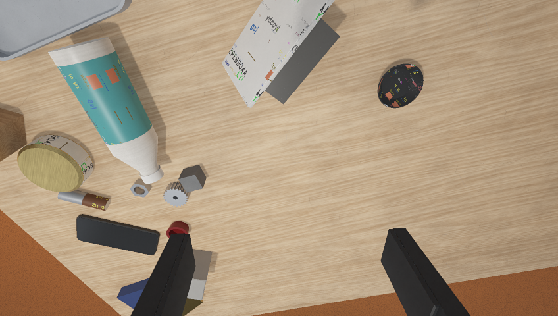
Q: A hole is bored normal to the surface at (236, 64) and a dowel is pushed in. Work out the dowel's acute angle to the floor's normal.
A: Approximately 58 degrees
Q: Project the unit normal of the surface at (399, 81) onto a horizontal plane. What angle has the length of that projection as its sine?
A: Approximately 0 degrees
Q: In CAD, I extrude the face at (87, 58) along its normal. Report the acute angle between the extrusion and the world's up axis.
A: Approximately 35 degrees
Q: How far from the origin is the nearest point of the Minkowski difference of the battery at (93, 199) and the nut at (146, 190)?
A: Approximately 5 cm
